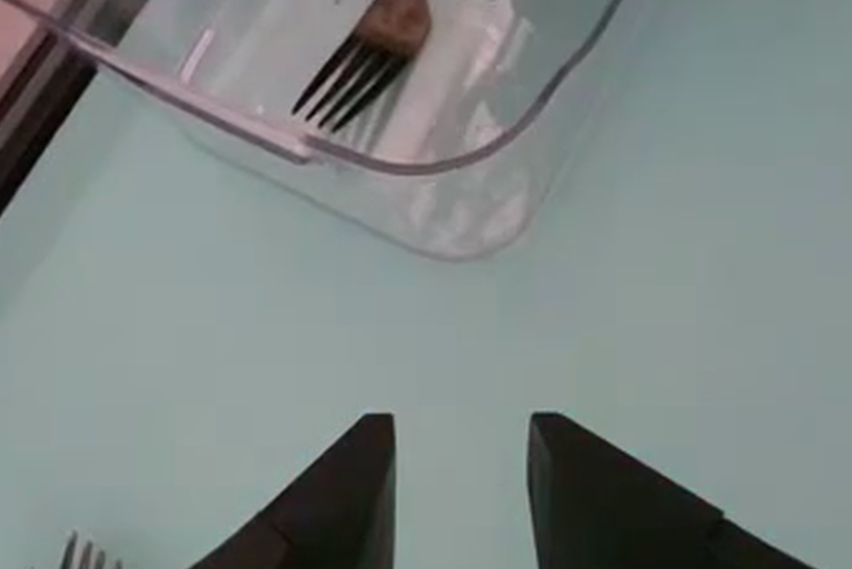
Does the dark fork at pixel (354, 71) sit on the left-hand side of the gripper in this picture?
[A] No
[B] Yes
[B] Yes
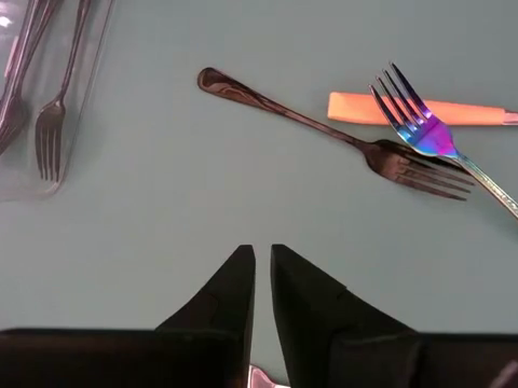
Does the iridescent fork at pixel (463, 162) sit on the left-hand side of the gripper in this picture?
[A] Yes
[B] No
[B] No
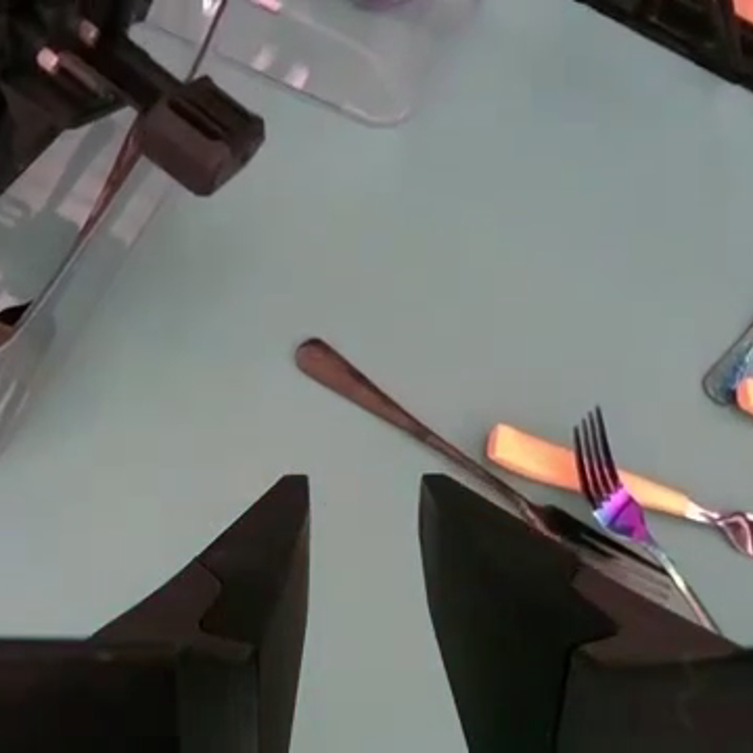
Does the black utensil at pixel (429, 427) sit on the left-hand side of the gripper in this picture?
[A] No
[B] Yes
[A] No
